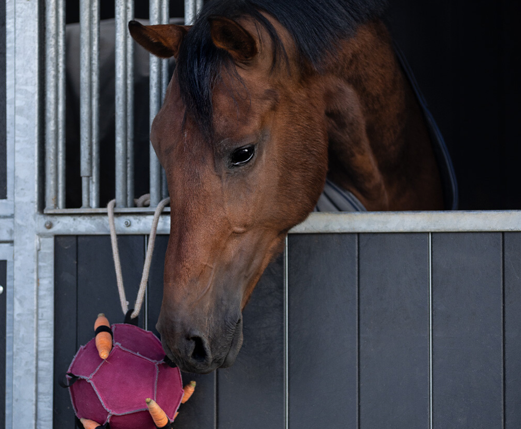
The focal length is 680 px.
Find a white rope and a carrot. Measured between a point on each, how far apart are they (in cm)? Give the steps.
White rope: at (146, 257), depth: about 129.0 cm
Carrot: at (103, 337), depth: about 122.1 cm
Gap across the image: about 15.2 cm
Depth gap = 129.0 - 122.1 = 6.9 cm
Distance = sqrt(gap across the image^2 + depth gap^2) = sqrt(15.2^2 + 6.9^2) = 16.7 cm
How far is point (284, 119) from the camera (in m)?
1.213
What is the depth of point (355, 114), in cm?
136.7
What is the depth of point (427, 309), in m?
1.383
